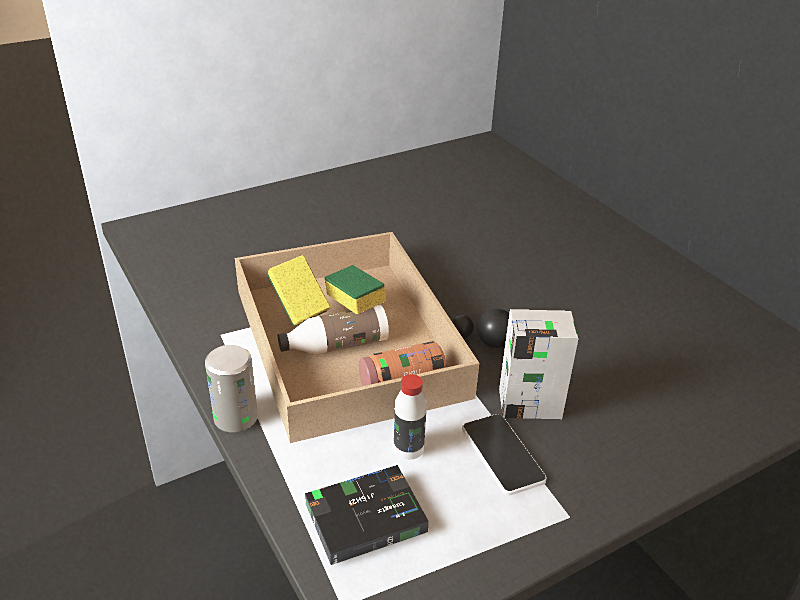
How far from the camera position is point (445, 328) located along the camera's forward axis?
1.321 meters

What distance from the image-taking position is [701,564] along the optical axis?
1.846 m

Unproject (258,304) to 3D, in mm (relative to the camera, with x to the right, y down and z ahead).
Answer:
(-256, 8, 1448)

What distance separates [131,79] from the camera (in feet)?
5.051

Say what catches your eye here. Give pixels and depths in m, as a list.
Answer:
- bottle (337, 331): 1.312 m
- jar (401, 363): 1.235 m

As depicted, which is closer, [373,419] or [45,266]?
[373,419]

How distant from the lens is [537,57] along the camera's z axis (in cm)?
184.1

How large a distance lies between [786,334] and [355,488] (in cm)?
84.3

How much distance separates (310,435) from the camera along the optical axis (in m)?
1.187

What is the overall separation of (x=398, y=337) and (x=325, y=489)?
369 millimetres

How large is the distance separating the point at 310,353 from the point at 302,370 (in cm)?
4.4

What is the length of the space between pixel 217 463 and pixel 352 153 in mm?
946

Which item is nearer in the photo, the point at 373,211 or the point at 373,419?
the point at 373,419

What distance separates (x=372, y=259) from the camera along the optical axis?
1.538 metres

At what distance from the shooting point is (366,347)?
1.359 meters

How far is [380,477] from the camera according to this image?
3.617ft

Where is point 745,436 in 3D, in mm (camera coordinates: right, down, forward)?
(526, 208, 1219)
